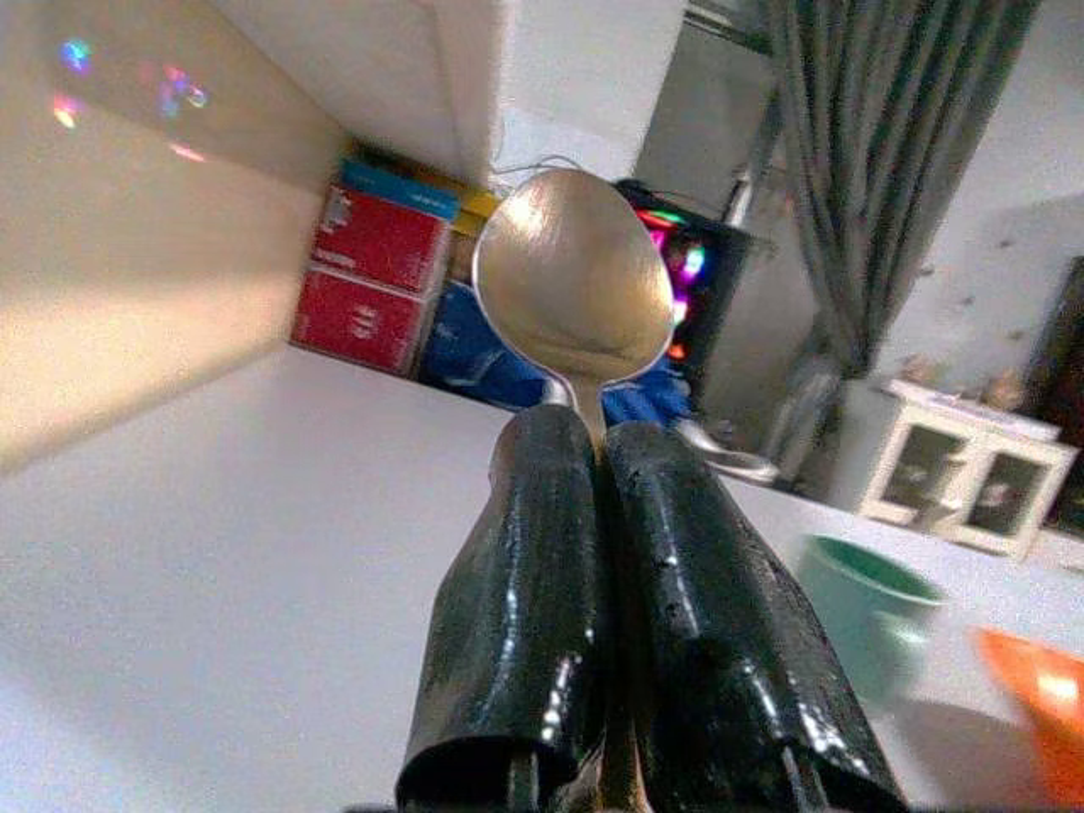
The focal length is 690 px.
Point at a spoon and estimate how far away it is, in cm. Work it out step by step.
Position in the image: (573, 287)
Endpoints: (499, 206), (656, 360)
Size in pixels = √((656 - 499)² + (360 - 206)²) = 220 px
Actual size ≈ 4.3 cm
Distance from the camera = focal length × actual size / size in pixels = 690 × 4.3 / 220 = 13.5 cm
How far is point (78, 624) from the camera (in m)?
0.260
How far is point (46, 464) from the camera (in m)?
0.366
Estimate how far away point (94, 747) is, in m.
0.210
